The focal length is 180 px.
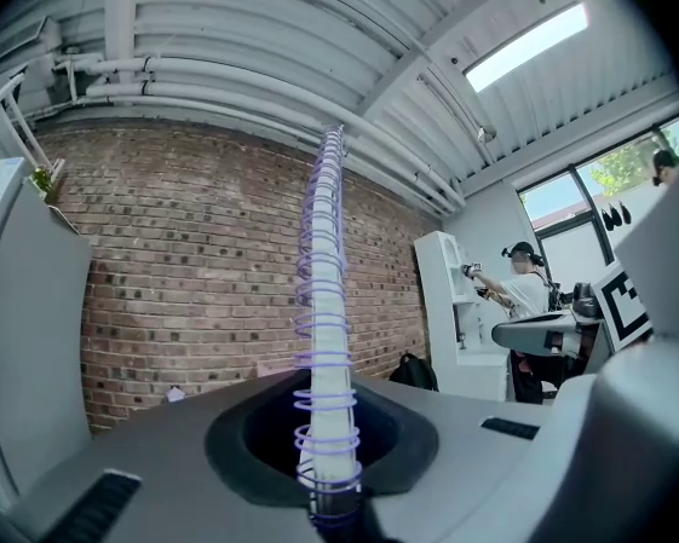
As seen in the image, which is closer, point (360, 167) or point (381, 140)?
point (381, 140)

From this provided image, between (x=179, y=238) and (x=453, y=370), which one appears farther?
(x=453, y=370)

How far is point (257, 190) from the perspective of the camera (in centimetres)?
99.3

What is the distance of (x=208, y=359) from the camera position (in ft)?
2.069

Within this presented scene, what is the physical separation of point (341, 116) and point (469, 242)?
2247 mm

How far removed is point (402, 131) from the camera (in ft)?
5.111

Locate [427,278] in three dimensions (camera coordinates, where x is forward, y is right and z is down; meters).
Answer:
(1.604, 0.806, 0.062)

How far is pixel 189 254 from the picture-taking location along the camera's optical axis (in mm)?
694

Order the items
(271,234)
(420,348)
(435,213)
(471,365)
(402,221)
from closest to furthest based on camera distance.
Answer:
(271,234), (471,365), (420,348), (402,221), (435,213)

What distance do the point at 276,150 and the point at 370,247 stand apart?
1030 mm

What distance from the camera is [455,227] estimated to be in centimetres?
245.0

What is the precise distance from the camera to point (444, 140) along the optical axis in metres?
1.672

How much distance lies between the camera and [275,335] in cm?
83.9

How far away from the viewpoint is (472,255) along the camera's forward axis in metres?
2.238

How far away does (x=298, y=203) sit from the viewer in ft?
3.753

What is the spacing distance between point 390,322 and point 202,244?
1.312 meters

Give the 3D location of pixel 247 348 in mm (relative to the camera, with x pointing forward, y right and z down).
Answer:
(745, -424, 362)

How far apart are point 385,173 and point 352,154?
1.356ft

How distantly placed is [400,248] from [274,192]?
1.187 metres

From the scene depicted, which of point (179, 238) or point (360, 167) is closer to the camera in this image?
point (179, 238)

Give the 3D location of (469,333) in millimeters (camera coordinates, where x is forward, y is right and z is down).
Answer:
(1774, 1449, 665)

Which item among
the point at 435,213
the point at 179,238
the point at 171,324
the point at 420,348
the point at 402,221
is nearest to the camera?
the point at 171,324

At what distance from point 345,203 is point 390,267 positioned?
0.638 meters
